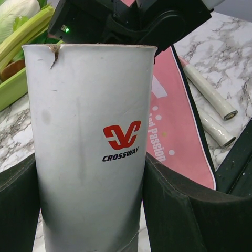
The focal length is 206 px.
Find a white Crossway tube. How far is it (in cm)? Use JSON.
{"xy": [90, 120], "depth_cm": 8.5}
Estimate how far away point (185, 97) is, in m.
0.426
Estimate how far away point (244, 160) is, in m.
0.384
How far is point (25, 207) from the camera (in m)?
0.102
